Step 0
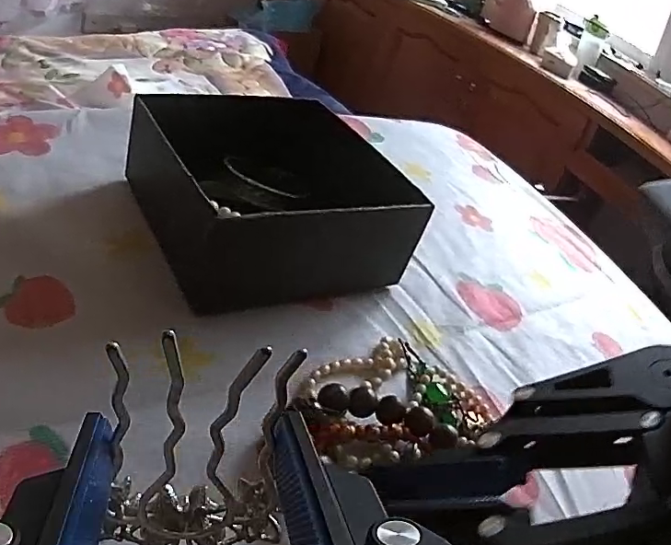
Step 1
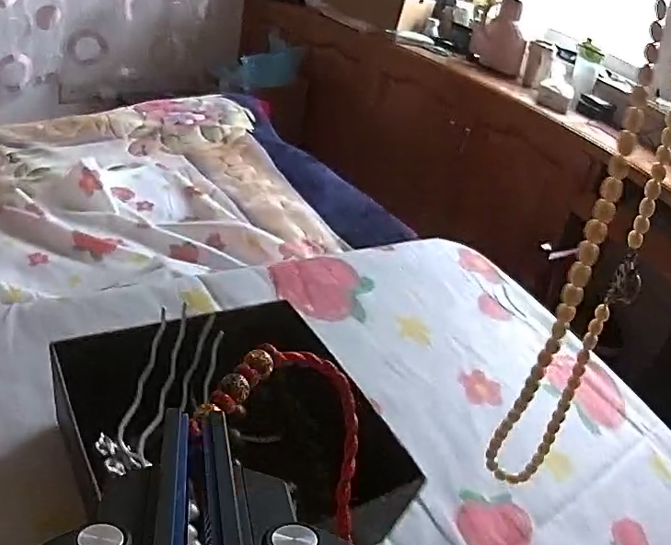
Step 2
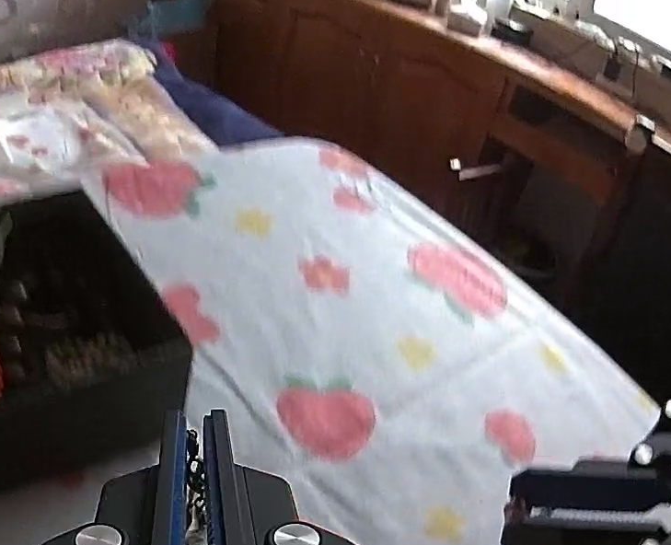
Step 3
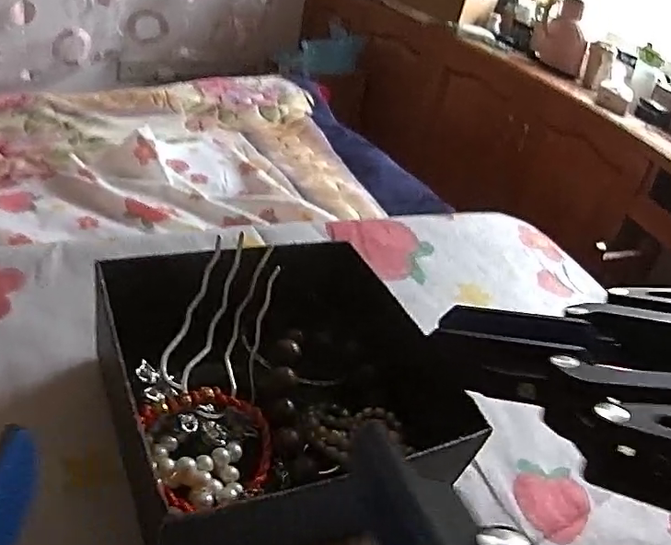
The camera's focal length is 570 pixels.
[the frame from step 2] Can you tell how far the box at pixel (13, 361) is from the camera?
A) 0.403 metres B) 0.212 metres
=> B
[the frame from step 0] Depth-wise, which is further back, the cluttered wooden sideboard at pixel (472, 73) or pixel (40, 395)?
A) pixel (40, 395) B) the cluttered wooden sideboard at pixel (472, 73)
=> B
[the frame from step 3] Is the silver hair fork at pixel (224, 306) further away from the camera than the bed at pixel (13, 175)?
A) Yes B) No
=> B
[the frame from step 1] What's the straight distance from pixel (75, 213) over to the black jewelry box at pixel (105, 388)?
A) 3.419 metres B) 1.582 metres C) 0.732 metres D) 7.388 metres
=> C
